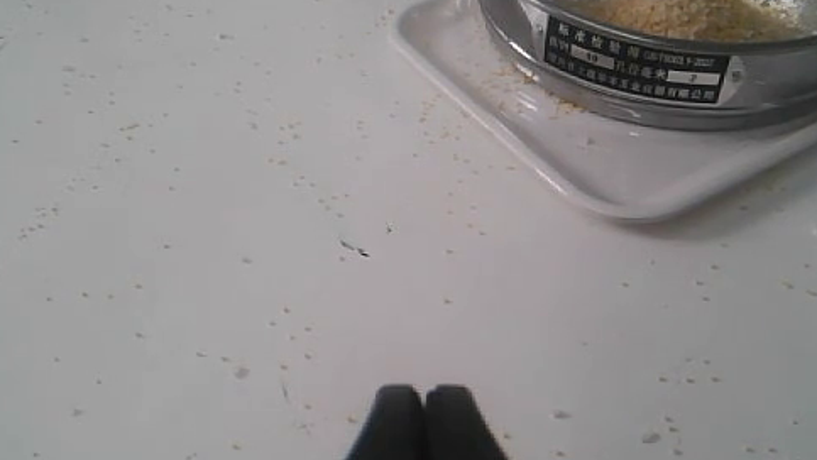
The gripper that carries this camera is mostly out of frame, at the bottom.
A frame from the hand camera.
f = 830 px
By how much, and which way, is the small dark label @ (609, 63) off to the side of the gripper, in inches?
About 3 inches right.
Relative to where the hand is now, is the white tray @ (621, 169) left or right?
It's right for the white tray @ (621, 169).
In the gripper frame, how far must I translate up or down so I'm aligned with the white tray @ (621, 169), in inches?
It's 1 inch down in the gripper's frame.
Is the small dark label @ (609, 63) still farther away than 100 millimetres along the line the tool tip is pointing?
Yes.
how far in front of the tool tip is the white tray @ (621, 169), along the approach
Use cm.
23 centimetres from the fingertips.
